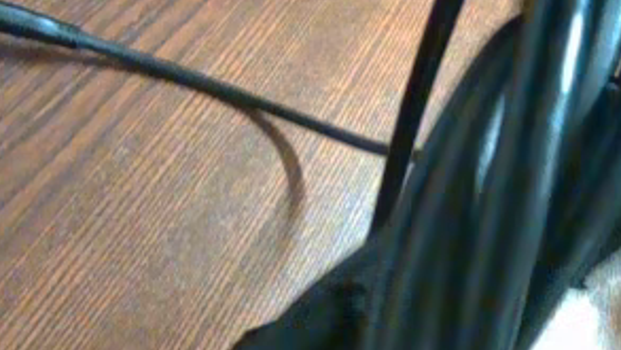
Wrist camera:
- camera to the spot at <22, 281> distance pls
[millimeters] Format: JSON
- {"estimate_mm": 236}
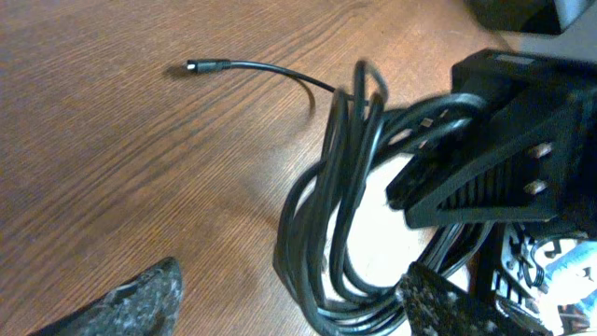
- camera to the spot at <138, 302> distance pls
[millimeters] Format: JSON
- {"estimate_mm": 70}
